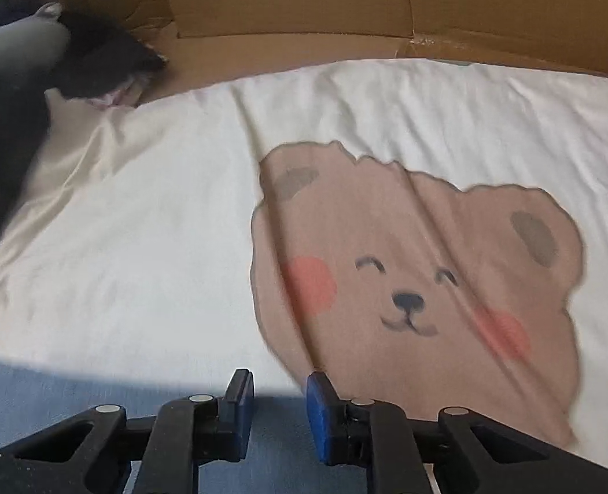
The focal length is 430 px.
Prompt: Of the spot at 498,192 and the spot at 231,143, which sits deeper in the scene? Reply in plain English.
Response: Between the spot at 231,143 and the spot at 498,192, the one that lies farther from the camera is the spot at 231,143.

Prompt: From this vantage point, how far off is the spot at 98,481? Reply in plain English.
Response: The camera is separated from the spot at 98,481 by 6.1 cm.

Prompt: Estimate the depth separation of the spot at 127,27 relative to the spot at 599,309. Reply in plain English.
Response: The spot at 127,27 sits deeper in the scene than the spot at 599,309, by 34.2 cm.

Prompt: Less than 50 cm between the lens and the spot at 405,116?
Response: Yep.

Prompt: Looking at this photo, what's the depth of the spot at 381,468? Reply in plain English.
Response: Seen from the camera, the spot at 381,468 lies at a depth of 6.6 cm.

Prompt: Give the 3D distance separating the spot at 127,27 and the spot at 231,143. Reply in plain English.
Response: Measured point to point, the spot at 127,27 and the spot at 231,143 are 39.7 cm apart.

Prompt: Roughly how far is the spot at 98,481 from the spot at 599,309 in the actual scene? Reply in plain English.
Response: distance from the spot at 98,481 to the spot at 599,309 is roughly 21.0 cm

